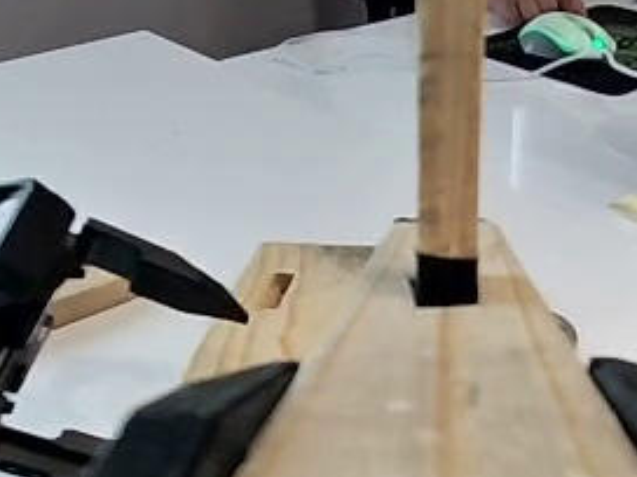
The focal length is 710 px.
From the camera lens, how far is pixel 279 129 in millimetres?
679

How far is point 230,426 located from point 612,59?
78.0 cm

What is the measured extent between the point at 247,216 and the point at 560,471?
48.0cm

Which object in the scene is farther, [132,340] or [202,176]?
[202,176]

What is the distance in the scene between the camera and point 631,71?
28.78 inches

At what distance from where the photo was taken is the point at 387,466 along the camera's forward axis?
70 mm

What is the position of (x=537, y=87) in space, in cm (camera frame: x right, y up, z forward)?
(22.3, 15.2, 73.2)

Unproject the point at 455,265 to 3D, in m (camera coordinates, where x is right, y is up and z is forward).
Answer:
(0.019, -0.004, 0.097)

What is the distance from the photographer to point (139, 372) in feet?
1.29

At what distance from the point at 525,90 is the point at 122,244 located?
52.5cm

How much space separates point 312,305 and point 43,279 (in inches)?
6.31

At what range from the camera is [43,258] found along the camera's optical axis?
10.49 inches

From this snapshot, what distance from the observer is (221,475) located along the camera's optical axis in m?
0.07

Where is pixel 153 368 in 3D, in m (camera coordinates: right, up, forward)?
(-0.089, -0.071, 0.395)

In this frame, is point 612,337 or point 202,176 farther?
point 202,176

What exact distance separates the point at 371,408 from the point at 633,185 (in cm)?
51.4

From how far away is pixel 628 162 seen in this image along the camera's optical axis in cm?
57.0

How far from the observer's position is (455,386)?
0.267ft

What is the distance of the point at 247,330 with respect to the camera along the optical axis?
1.259 feet

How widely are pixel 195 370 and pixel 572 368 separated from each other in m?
0.31
